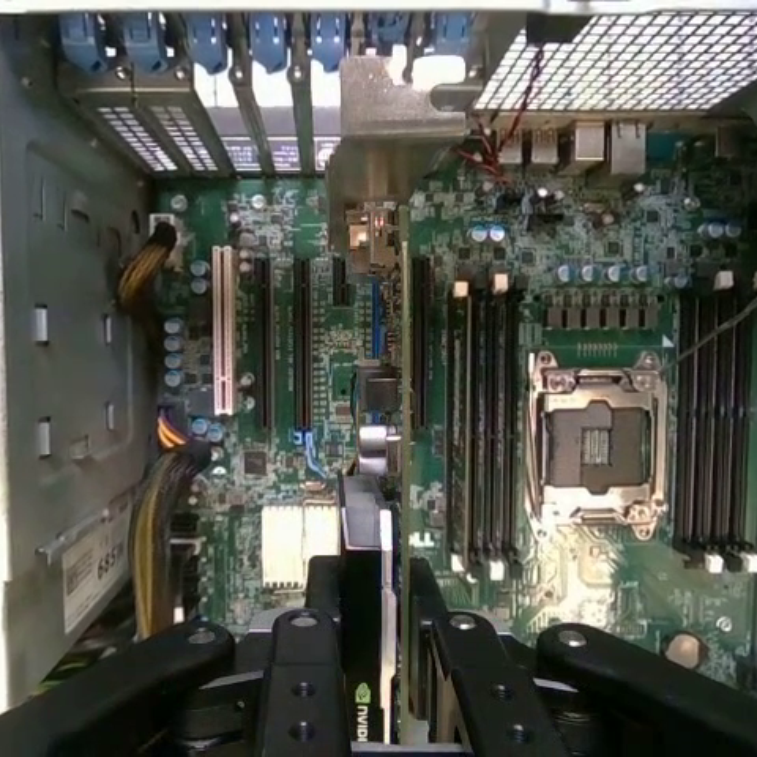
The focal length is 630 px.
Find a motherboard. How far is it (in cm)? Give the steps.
Location: (585, 432)
Endpoints: (157, 404), (753, 411)
Apparent size = √((753 - 157)² + (411 - 404)²) = 596 px
Physical size ≈ 31.5 cm
Depth = focal length · physical size / apparent size = 630 · 31.5 / 596 = 33.3 cm
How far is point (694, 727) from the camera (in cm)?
8.3
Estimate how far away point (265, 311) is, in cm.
32.2
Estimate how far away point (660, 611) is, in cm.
33.7
